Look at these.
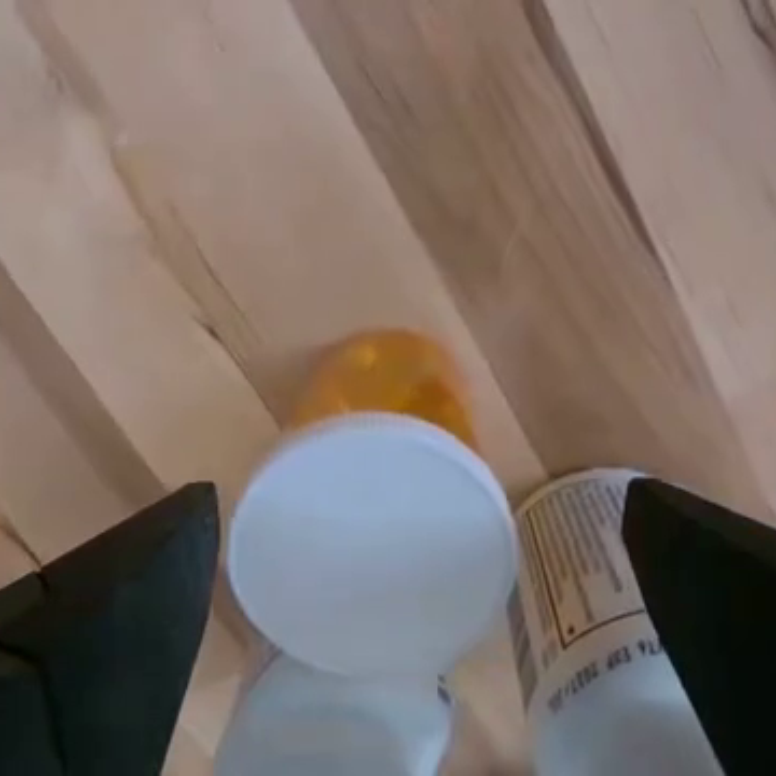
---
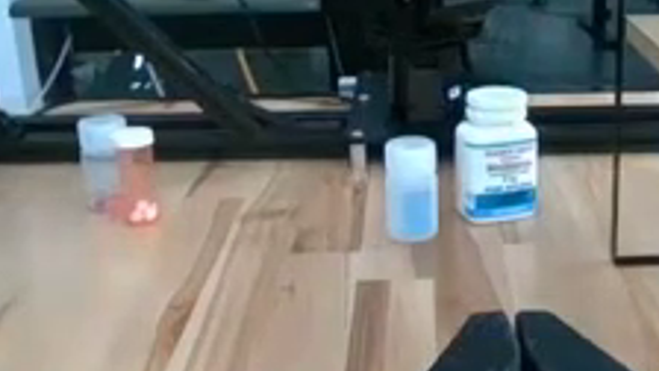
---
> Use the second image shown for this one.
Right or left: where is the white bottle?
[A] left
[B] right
B
